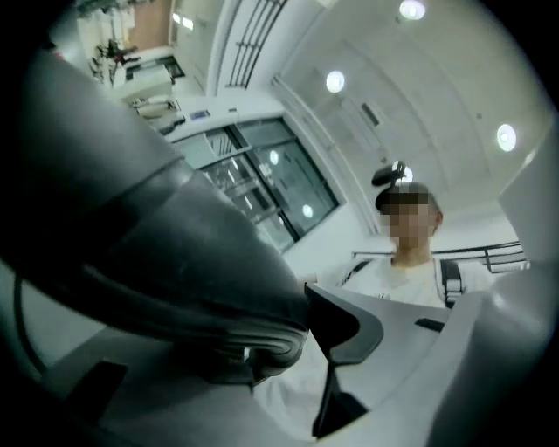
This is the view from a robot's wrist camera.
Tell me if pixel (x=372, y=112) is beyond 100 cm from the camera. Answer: yes
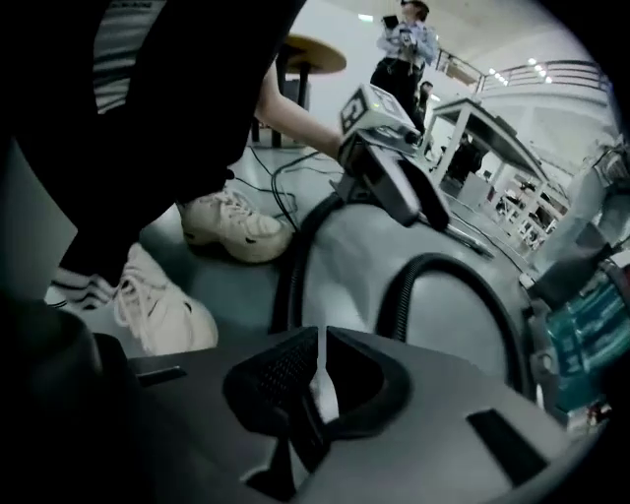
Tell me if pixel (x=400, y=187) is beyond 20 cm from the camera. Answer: no
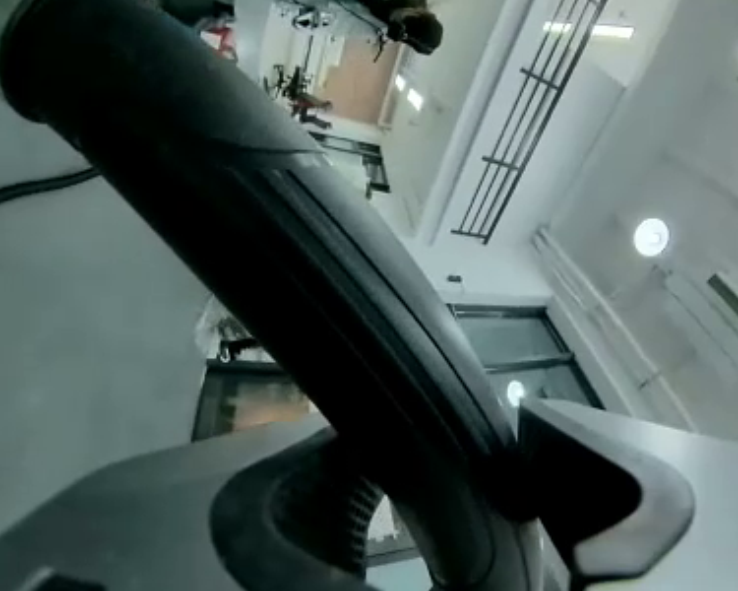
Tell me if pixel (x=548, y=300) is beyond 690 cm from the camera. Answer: no
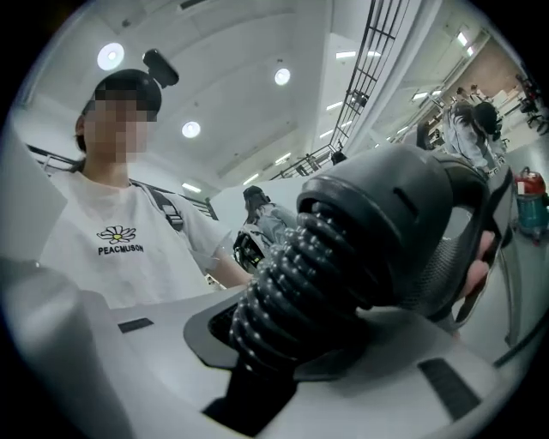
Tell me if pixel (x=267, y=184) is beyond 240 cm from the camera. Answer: yes
